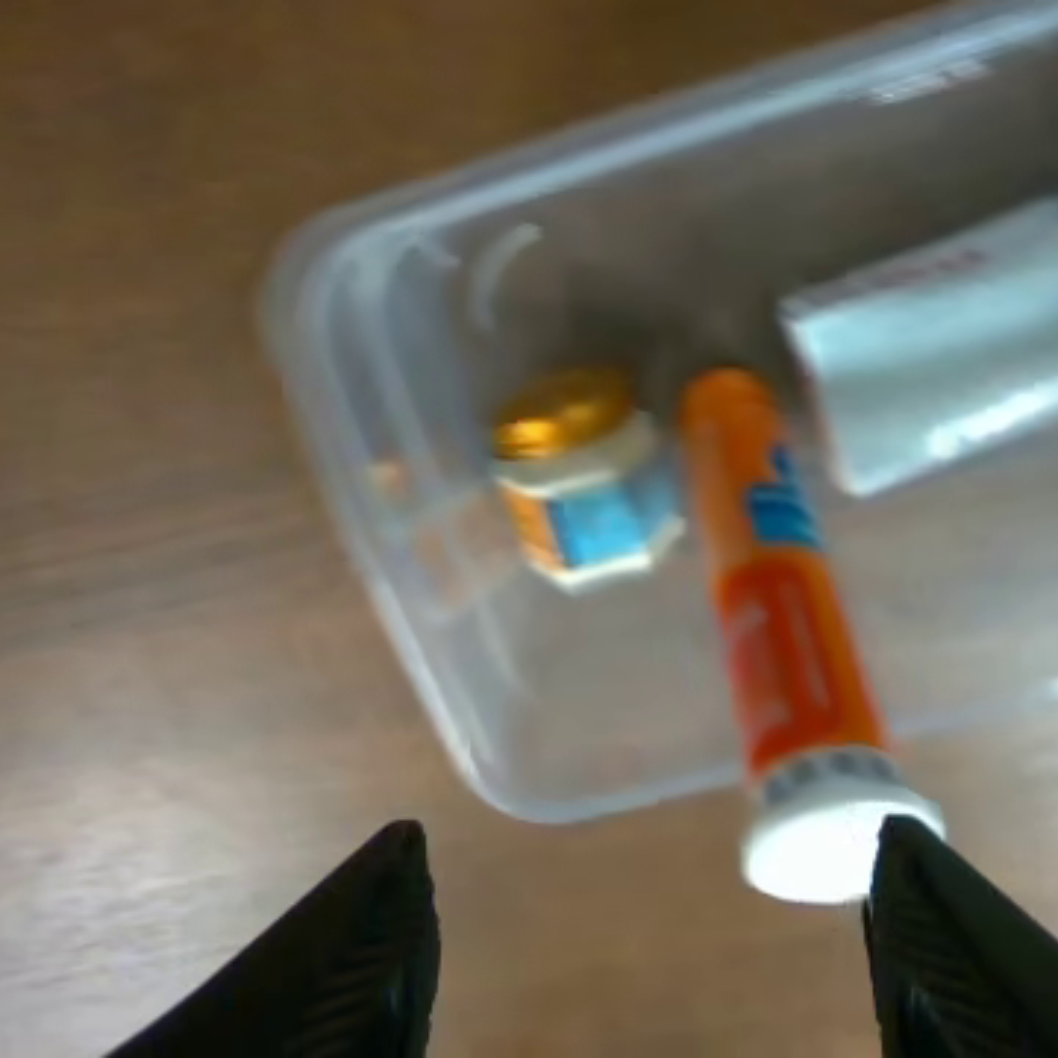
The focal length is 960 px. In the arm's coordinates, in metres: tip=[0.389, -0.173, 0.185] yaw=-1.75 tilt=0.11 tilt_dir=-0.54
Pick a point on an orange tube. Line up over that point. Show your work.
Orange tube: at (783, 615)
Where the gripper would land: (634, 454)
Error right in the picture ≈ 0.030 m
Error up in the picture ≈ -0.017 m
Picture right, in the arm's axes = (cos(yaw), sin(yaw)) = (cos(-1.75), sin(-1.75)) = (-0.178, -0.984)
Picture up, in the arm's axes = (-sin(yaw), cos(yaw)) = (0.984, -0.178)
Move = error right · picture right + error up · picture up = 0.030 · (-0.178, -0.984) + (-0.017) · (0.984, -0.178) = (-0.022, -0.026) m
Goal = tip + move = (0.389, -0.173) + (-0.022, -0.026) = (0.367, -0.199) m
Distance to move = √((-0.022)² + (-0.026)²) = 0.034 m
Lined up to begin with (within 0.02 m)? 0.034 ≥ 0.02, so no
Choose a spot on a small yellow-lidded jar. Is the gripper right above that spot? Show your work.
Small yellow-lidded jar: at (568, 483)
Where the gripper would land: (634, 454)
Error right in the picture ≈ -0.016 m
Error up in the picture ≈ -0.005 m
Picture right, in the arm's axes = (cos(yaw), sin(yaw)) = (cos(-1.75), sin(-1.75)) = (-0.178, -0.984)
Picture up, in the arm's axes = (-sin(yaw), cos(yaw)) = (0.984, -0.178)
Move = error right · picture right + error up · picture up = -0.016 · (-0.178, -0.984) + (-0.005) · (0.984, -0.178) = (-0.002, 0.017) m
Goal = tip + move = (0.389, -0.173) + (-0.002, 0.017) = (0.387, -0.156) m
Distance to move = √((-0.002)² + 0.017²) = 0.017 m
Lined up (within 0.02 m)? 0.017 < 0.02, so yes
